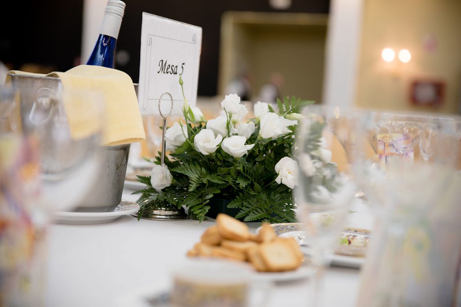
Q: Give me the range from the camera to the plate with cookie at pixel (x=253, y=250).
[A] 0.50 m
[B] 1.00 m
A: [B] 1.00 m
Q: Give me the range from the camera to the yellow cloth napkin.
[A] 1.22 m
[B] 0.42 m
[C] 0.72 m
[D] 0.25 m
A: [A] 1.22 m
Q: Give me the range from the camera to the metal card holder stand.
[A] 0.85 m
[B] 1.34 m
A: [B] 1.34 m
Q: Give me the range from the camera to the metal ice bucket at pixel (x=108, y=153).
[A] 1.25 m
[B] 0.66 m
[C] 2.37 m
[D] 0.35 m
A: [A] 1.25 m
